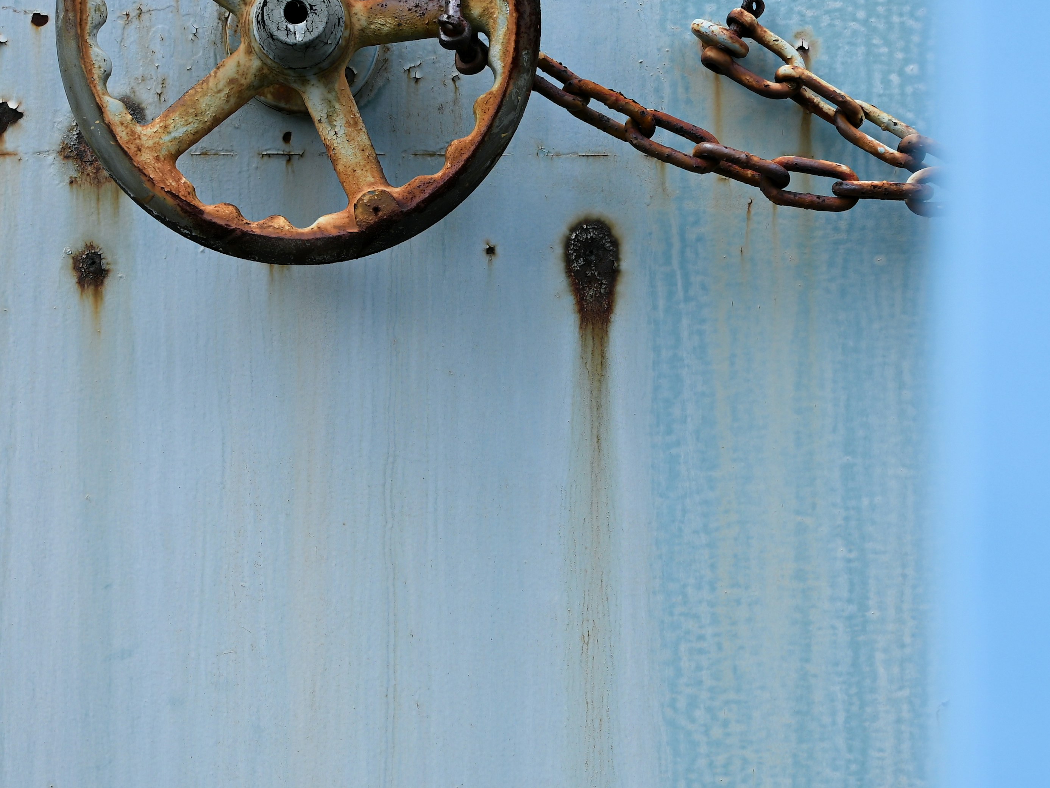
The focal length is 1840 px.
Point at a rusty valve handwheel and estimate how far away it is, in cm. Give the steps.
Location: (298, 24)
Endpoints: (58, 45), (538, 6)
Apparent span = √((538 − 58)² + (45 − 6)²) = 482 px
Physical span ≈ 34.9 cm
Distance = focal length × physical span ÷ apparent span = 1840 × 34.9 ÷ 482 = 133.2 cm
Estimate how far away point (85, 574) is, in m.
1.453
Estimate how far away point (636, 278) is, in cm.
146.9
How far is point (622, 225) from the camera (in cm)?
147.3
